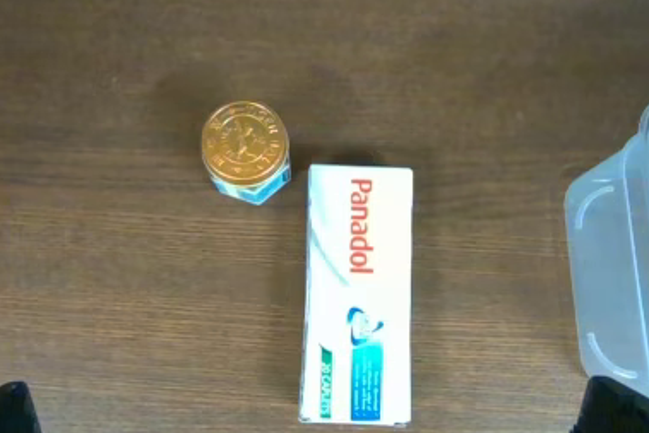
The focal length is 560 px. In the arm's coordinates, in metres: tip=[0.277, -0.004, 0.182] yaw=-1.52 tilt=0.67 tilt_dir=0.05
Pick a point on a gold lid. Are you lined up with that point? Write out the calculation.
Gold lid: pixel (245, 137)
Going straight down, the gripper lands at: (310, 364)
Offset right in the image ≈ -0.030 m
Offset up in the image ≈ 0.100 m
Image right, in the arm's axes = (cos(yaw), sin(yaw)) = (cos(-1.52), sin(-1.52)) = (0.051, -0.999)
Image up, in the arm's axes = (-sin(yaw), cos(yaw)) = (0.999, 0.051)
Move = offset right × image right + offset up × image up = -0.030 × (0.051, -0.999) + 0.100 × (0.999, 0.051) = (0.098, 0.035) m
Goal = tip + move = (0.277, -0.004) + (0.098, 0.035) = (0.375, 0.031) m
Distance to move = √(0.098² + 0.035²) = 0.104 m
Lined up (within 0.02 m)? 0.104 ≥ 0.02, so no
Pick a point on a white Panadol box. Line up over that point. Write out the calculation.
White Panadol box: pixel (355, 380)
Going straight down, the gripper lands at: (310, 364)
Offset right in the image ≈ 0.021 m
Offset up in the image ≈ -0.007 m
Image right, in the arm's axes = (cos(yaw), sin(yaw)) = (cos(-1.52), sin(-1.52)) = (0.051, -0.999)
Image up, in the arm's axes = (-sin(yaw), cos(yaw)) = (0.999, 0.051)
Move = offset right × image right + offset up × image up = 0.021 × (0.051, -0.999) + (-0.007) × (0.999, 0.051) = (-0.006, -0.021) m
Goal = tip + move = (0.277, -0.004) + (-0.006, -0.021) = (0.271, -0.025) m
Distance to move = √((-0.006)² + (-0.021)²) = 0.022 m
Lined up before the move (within 0.02 m)? 0.022 ≥ 0.02, so no
